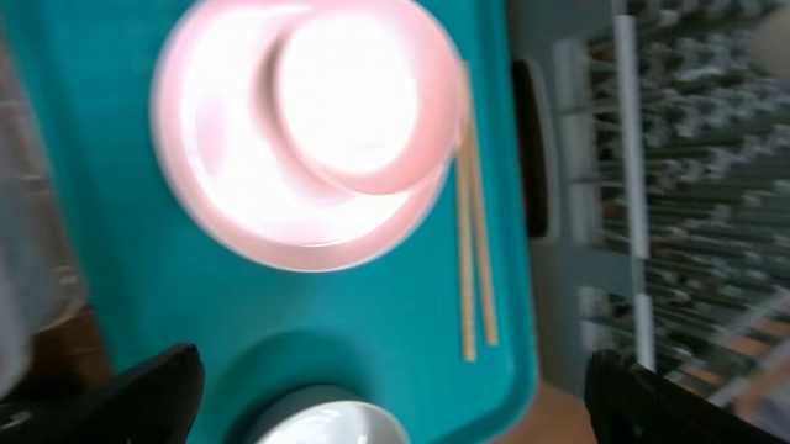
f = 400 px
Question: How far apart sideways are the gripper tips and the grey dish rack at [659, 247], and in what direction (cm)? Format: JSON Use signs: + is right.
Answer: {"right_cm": 27.3}

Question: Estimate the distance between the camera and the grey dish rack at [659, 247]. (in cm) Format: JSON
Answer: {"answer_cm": 41.1}

